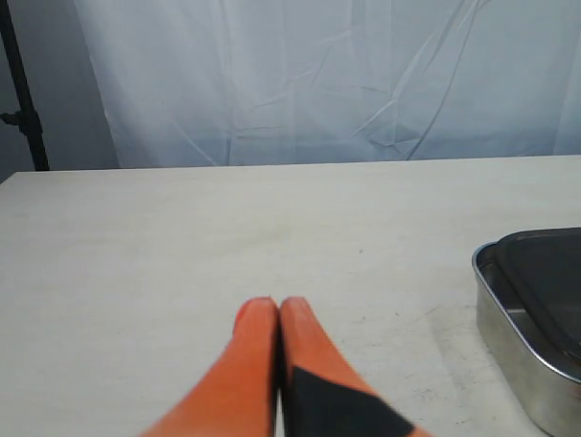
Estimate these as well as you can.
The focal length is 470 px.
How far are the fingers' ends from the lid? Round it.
0.31m
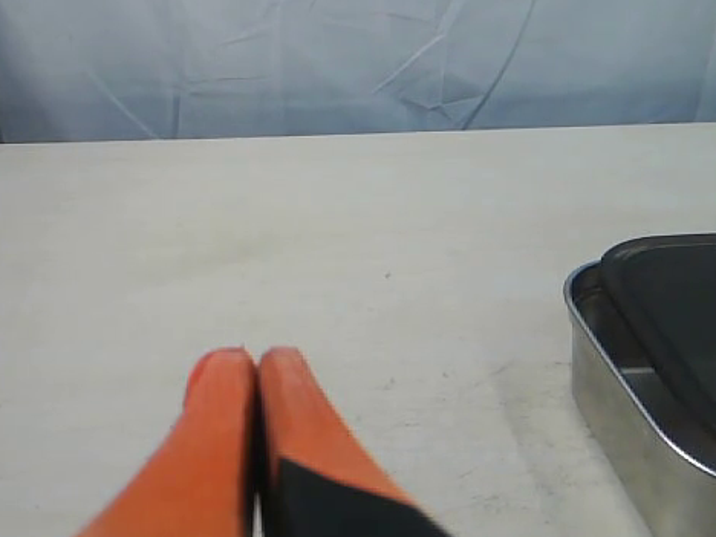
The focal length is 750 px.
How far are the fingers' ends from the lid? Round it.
0.31m
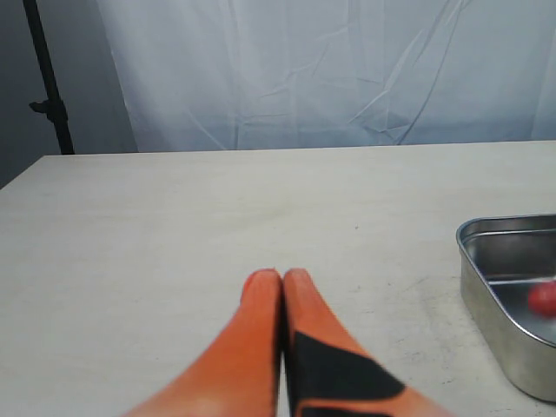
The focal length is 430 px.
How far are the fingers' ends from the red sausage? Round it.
0.34m
